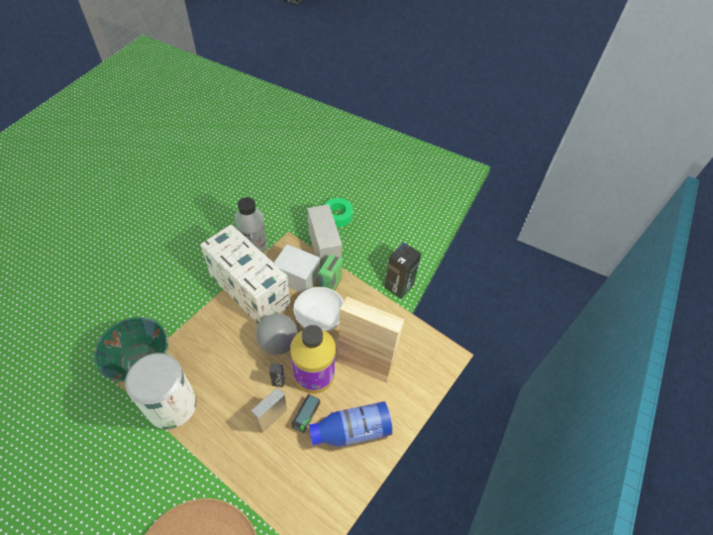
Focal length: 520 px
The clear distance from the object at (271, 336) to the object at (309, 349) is 16 millimeters.
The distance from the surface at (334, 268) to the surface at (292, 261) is 77 millimeters.
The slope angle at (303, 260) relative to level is 0 degrees.
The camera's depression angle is 55 degrees.
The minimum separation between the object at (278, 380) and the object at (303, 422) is 43 millimeters.
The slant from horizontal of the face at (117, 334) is 60 degrees.
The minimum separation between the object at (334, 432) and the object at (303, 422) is 5 millimeters.
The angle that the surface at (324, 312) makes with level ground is 0 degrees.
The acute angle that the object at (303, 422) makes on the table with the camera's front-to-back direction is 22 degrees.
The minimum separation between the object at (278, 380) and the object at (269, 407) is 25 millimeters.
